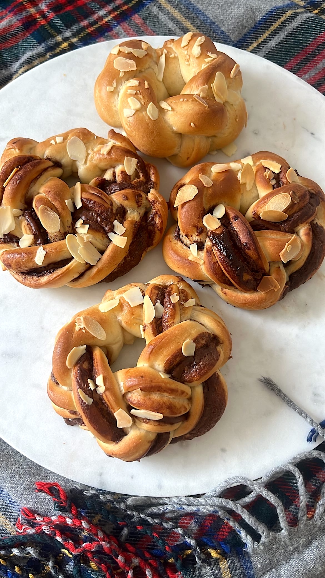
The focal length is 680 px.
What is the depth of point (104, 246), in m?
0.436
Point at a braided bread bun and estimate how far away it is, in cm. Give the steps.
Pixel: (157, 377)
Edges: (66, 421), (217, 316)
Span in pixels = sqrt((217 - 66)**2 + (421 - 316)**2) = 184 px
Physical span ~ 11.0 cm
Depth = focal length * physical span / span in pixels = 680 * 11.0 / 184 = 40.7 cm
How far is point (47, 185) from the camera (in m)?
0.435
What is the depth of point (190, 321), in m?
0.416
